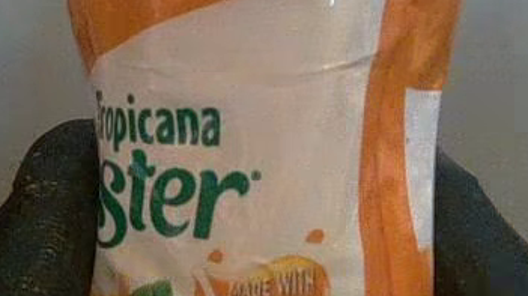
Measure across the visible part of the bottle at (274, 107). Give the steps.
Actual size ≈ 3.8 cm
Edges: (97, 106), (437, 108)
Size in pixels = √((437 − 97)² + (108 − 106)²) = 340 px
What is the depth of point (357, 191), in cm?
6.3
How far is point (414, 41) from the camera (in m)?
0.06
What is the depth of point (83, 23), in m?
0.08
